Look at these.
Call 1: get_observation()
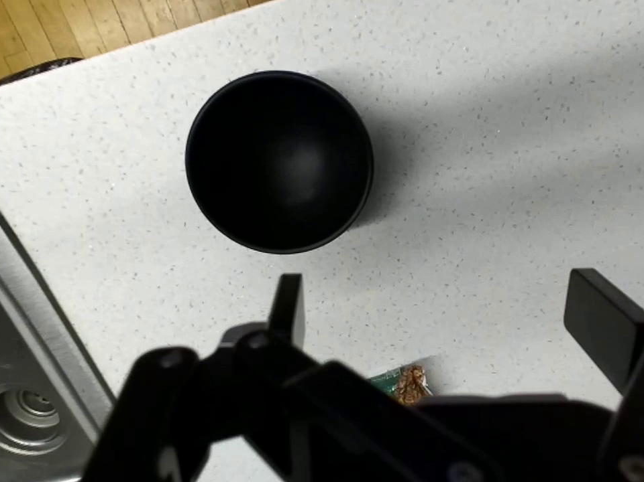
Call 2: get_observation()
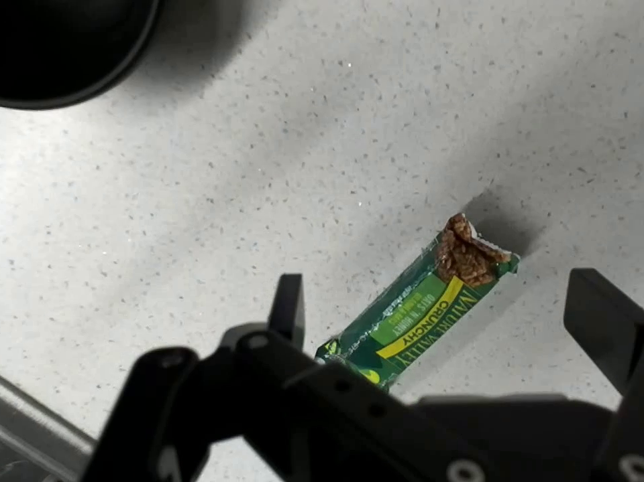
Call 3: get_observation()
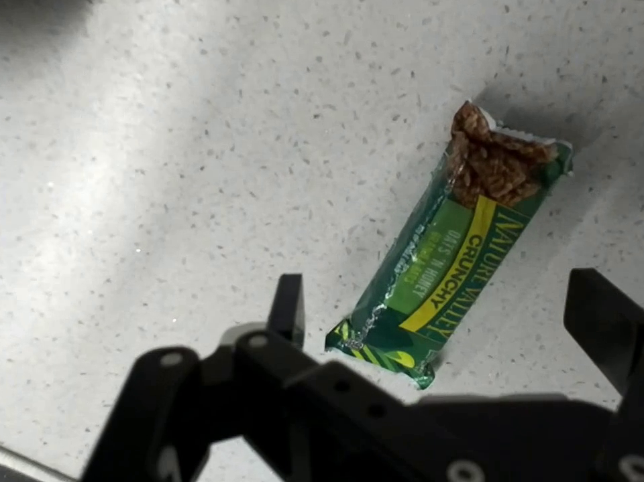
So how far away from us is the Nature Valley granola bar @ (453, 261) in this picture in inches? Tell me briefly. The depth is 7.3 inches.
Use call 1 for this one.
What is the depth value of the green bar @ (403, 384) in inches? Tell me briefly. 17.1 inches.
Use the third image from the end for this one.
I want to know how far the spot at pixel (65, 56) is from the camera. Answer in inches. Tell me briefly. Looks like 46.8 inches.
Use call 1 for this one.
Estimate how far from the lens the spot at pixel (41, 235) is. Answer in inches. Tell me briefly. Roughly 16.0 inches from the viewpoint.
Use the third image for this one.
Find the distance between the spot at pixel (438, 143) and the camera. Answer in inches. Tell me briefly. The spot at pixel (438, 143) sits about 7.8 inches away.
